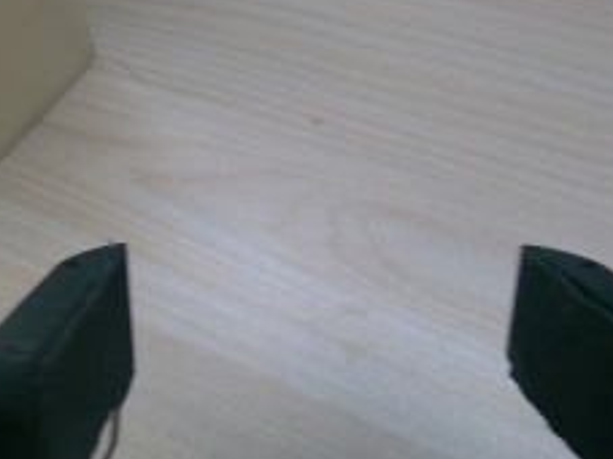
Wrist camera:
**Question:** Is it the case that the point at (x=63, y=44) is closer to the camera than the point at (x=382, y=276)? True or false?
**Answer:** false

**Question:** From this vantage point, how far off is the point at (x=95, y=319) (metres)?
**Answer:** 0.079 m from the camera.

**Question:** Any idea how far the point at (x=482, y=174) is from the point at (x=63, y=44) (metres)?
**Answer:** They're about 0.180 m apart.

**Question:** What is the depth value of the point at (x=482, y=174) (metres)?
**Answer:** 0.234 m.

